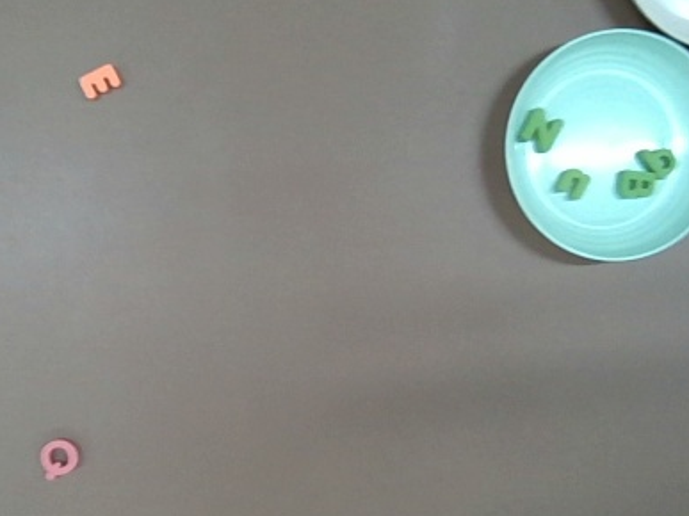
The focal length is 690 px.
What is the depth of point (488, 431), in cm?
63.4
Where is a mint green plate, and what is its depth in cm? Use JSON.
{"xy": [627, 91], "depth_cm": 61.0}
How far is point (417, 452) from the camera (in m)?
0.634
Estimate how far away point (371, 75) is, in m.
0.607
